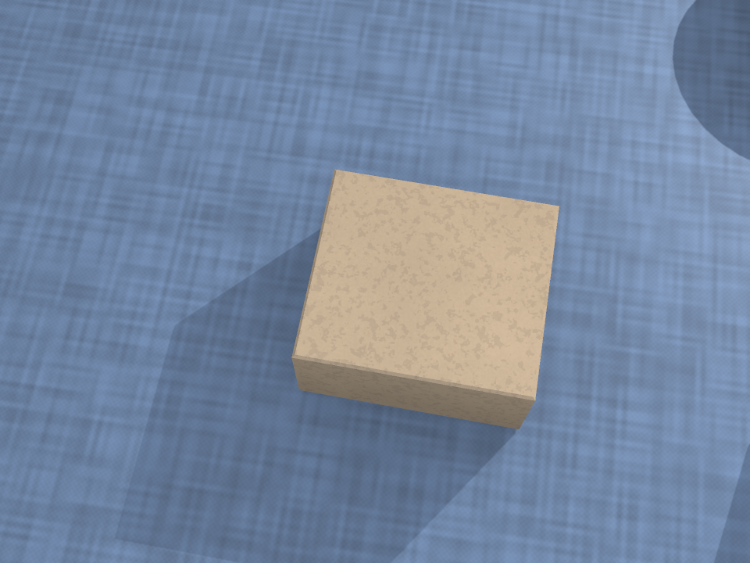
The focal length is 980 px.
The 3D distance between point column 326, row 308 and the box at pixel column 427, row 299 comes to 2.9 cm.
Taking depth into account, point column 488, row 293 and point column 369, row 156 are 8.1 cm apart.
From where the picture was taken, point column 326, row 308 is about 28.2 cm away.
From point column 379, row 184 to point column 370, row 238 it is 1.8 cm.
The range from the camera to the box at pixel column 427, row 299 is 28.3 cm.
The range from the camera to point column 370, row 238 is 29.1 cm.
Of point column 488, row 293 and point column 369, row 156, the lower depth value goes to point column 488, row 293.
The Euclidean distance from point column 212, row 367 to point column 46, row 157 measures 9.9 cm.
